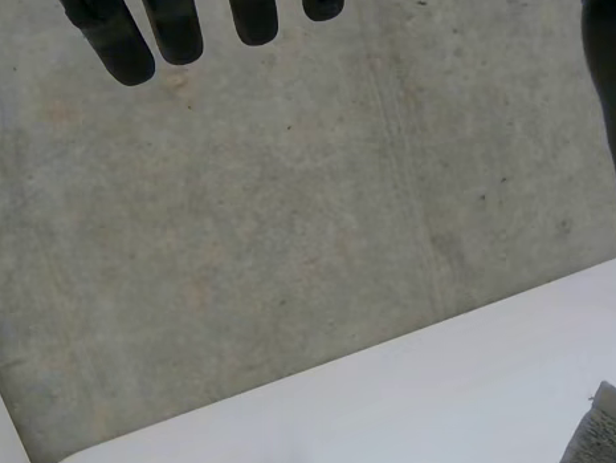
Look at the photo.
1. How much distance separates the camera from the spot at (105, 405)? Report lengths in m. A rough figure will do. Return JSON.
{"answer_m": 0.68}
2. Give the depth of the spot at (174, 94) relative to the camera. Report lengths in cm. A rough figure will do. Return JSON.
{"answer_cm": 63}
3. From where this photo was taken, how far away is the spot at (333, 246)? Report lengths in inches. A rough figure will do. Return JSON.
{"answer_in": 27}
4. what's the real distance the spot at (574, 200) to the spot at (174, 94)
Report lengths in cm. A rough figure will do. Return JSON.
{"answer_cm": 57}
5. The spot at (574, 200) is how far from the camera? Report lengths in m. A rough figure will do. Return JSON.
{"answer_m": 0.73}
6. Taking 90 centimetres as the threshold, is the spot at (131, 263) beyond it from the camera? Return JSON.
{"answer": false}
